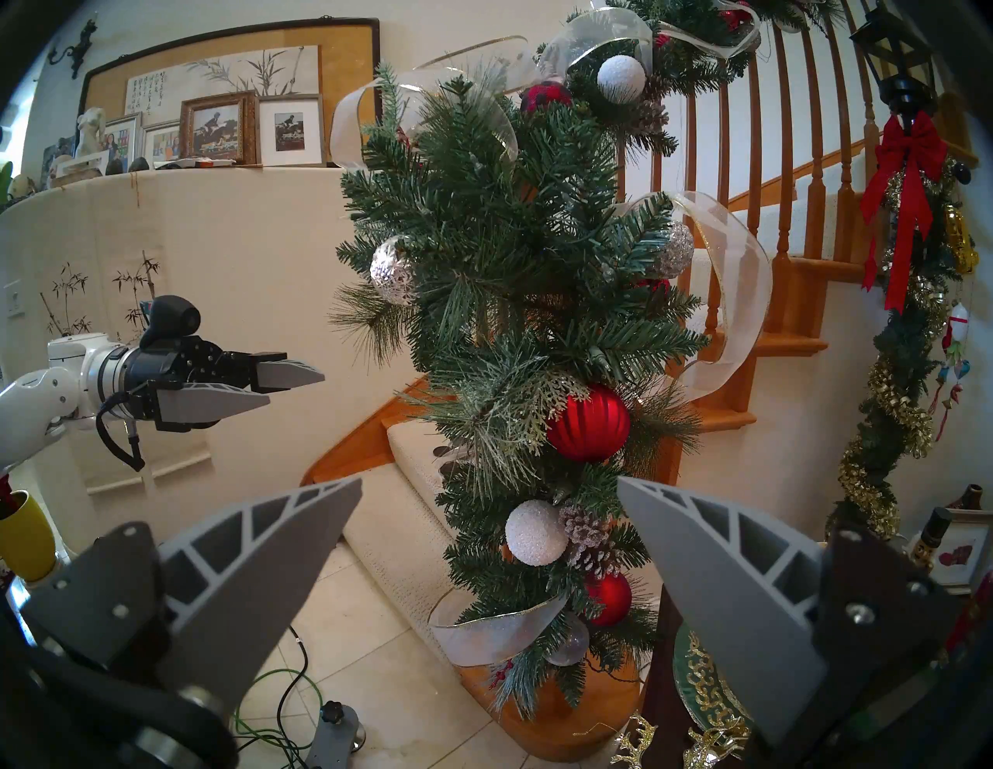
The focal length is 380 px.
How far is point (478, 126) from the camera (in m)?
0.300
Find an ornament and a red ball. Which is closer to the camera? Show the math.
Ornament: pixel (536, 535), depth ≈ 37.7 cm
Red ball: pixel (591, 428), depth ≈ 31.7 cm
Depths: 31.7 < 37.7
Answer: red ball
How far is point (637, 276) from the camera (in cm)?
29.9
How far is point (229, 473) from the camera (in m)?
1.431
